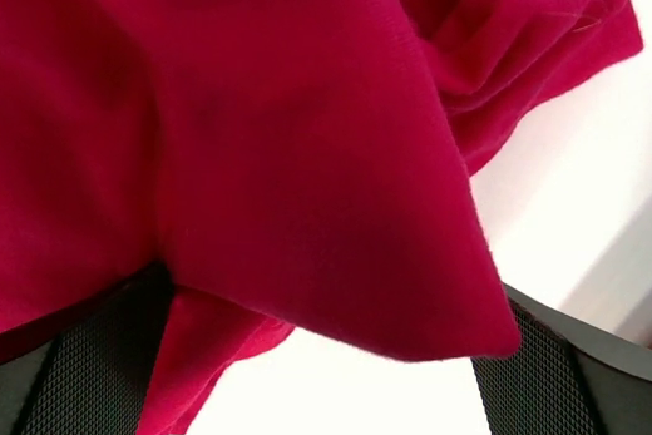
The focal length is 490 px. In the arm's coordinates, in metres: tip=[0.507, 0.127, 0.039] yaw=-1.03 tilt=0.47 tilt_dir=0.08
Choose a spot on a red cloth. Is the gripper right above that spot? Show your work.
Red cloth: at (198, 90)
Spot straight below the gripper: (298, 238)
Gap right in the image: about -0.027 m
Gap up in the image: about 0.057 m
Image right, in the arm's axes = (cos(yaw), sin(yaw)) = (cos(-1.03), sin(-1.03)) = (0.515, -0.857)
Image up, in the arm's axes = (-sin(yaw), cos(yaw)) = (0.857, 0.515)
Move = gap right * image right + gap up * image up = -0.027 * (0.515, -0.857) + 0.057 * (0.857, 0.515) = (0.035, 0.052) m
Target = tip + move = (0.507, 0.127) + (0.035, 0.052) = (0.542, 0.179) m
Distance to move = sqrt(0.035^2 + 0.052^2) = 0.063 m
Lined up (within 0.02 m)? 0.063 >= 0.02, so no
